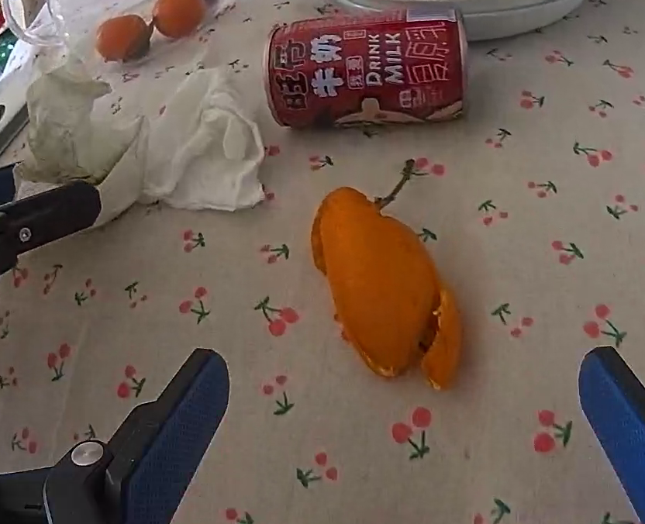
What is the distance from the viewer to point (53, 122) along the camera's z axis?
6.96 inches

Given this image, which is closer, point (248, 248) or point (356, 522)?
point (356, 522)

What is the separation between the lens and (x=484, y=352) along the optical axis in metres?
0.15

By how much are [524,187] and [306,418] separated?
4.75 inches

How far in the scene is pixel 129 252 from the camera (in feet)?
0.68

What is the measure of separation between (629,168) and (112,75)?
0.32 m

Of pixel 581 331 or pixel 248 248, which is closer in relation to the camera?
pixel 581 331

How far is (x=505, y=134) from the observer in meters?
0.19

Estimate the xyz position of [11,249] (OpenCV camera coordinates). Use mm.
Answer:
(-113, -2, 145)

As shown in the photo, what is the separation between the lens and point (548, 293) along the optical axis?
0.495 feet

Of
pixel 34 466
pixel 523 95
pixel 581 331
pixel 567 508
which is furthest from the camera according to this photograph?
pixel 523 95

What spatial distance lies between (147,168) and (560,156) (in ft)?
0.60

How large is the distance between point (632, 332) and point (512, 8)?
162 millimetres

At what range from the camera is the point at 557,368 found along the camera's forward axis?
13.7cm

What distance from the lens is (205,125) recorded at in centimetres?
20.5

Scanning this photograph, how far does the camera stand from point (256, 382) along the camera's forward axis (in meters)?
0.16

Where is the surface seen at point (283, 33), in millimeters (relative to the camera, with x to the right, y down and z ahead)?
(-20, -98, 190)
